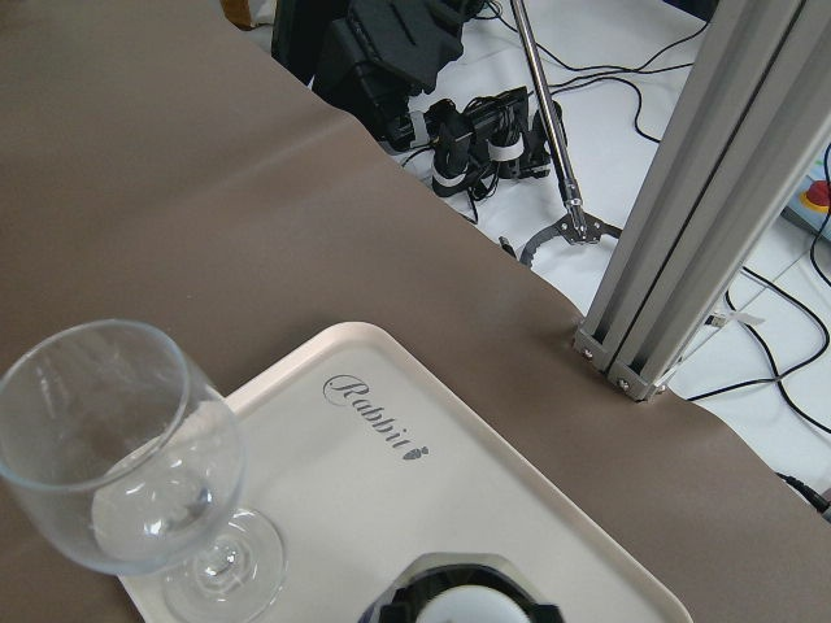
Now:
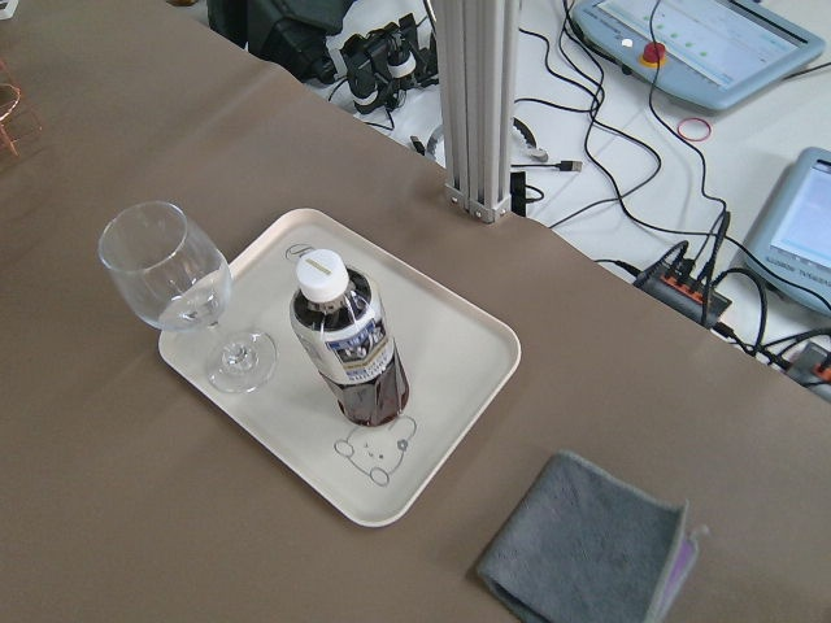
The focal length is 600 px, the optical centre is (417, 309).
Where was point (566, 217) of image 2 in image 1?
[708, 392]
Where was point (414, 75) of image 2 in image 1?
[518, 163]
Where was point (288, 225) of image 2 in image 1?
[335, 342]
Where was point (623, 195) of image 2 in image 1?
[782, 374]
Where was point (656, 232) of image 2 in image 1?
[826, 436]
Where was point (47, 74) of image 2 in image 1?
[50, 69]
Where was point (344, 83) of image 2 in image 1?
[421, 154]
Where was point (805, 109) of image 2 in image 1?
out of view
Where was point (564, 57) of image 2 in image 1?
hidden
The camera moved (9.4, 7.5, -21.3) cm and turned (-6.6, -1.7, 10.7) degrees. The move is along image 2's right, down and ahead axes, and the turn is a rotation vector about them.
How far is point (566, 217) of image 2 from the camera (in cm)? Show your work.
Match in image 1: (708, 392)
Lens distortion: small
Without the rotation = (708, 392) rotated by (6.6, 1.7, -10.7) degrees = (733, 266)
Shift in x = 733 - 566 = 167 px
Pixels from centre = 733 - 417 = 316 px
Depth = (focal length * move right - pixels from centre * move ahead) / shift = (600 * 9.4 - 316 * (-21.3)) / 167 = (5640 - (-6730.8)) / 167 = 12370.8 / 167 = 74.1 cm
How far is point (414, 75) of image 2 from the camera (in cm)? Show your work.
Match in image 1: (518, 163)
Lens distortion: small
Without the rotation = (518, 163) rotated by (6.6, 1.7, -10.7) degrees = (504, 68)
Shift in x = 504 - 414 = 90 px
Pixels from centre = 504 - 417 = 87 px
Depth = (focal length * move right - pixels from centre * move ahead) / shift = (600 * 9.4 - 87 * (-21.3)) / 90 = (5640 - (-1853.1)) / 90 = 7493.1 / 90 = 83.3 cm
